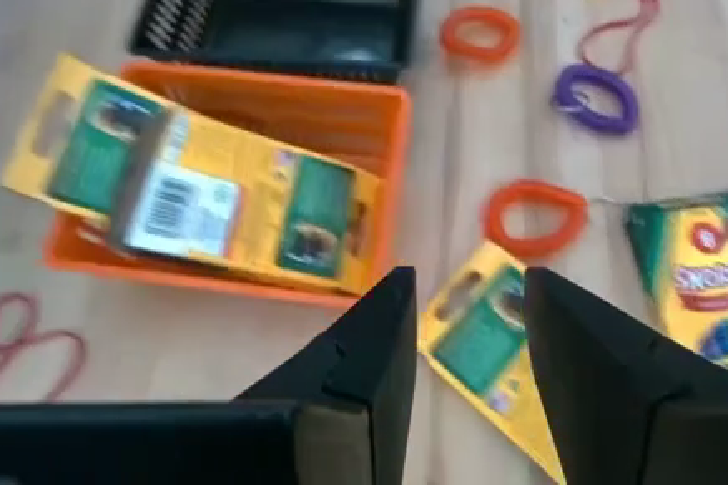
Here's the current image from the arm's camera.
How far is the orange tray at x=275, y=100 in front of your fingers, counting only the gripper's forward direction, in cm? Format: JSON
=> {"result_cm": 18.4}
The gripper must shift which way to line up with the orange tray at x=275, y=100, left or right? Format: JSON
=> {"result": "left"}
